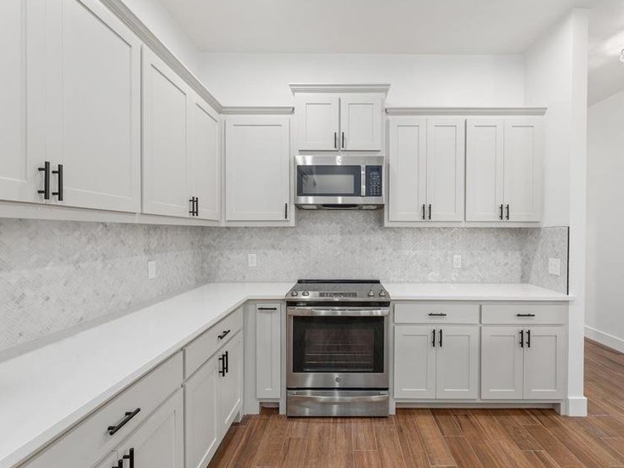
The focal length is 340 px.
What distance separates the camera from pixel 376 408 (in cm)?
253

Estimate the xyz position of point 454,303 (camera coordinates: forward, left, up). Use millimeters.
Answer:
(2524, -1108, -538)

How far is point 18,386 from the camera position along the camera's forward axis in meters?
1.13

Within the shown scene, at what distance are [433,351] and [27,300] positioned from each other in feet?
8.00

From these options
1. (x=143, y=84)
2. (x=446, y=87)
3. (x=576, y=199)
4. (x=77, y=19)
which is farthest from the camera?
(x=446, y=87)

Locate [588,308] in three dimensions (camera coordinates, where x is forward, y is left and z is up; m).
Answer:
(4.03, -3.55, -0.96)

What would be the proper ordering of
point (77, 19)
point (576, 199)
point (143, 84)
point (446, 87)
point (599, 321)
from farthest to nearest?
point (599, 321) → point (446, 87) → point (576, 199) → point (143, 84) → point (77, 19)

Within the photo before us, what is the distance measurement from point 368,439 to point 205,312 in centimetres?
139

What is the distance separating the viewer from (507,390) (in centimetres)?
247

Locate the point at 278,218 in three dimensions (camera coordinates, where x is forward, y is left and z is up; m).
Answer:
(2.98, 0.28, 0.13)

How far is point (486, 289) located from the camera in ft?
9.09

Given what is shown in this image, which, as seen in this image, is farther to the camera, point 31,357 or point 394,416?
point 394,416

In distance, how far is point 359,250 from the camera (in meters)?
3.19

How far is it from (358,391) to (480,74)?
305 centimetres

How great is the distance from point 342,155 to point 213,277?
66.2 inches

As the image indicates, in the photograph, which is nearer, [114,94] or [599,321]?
[114,94]

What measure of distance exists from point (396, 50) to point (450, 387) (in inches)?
116

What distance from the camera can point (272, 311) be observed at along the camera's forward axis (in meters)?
2.65

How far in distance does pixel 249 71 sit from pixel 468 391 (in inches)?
133

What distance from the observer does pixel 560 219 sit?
2516mm

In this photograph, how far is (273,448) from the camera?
2.23 metres

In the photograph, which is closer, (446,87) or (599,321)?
(446,87)

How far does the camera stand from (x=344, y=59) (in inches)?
126
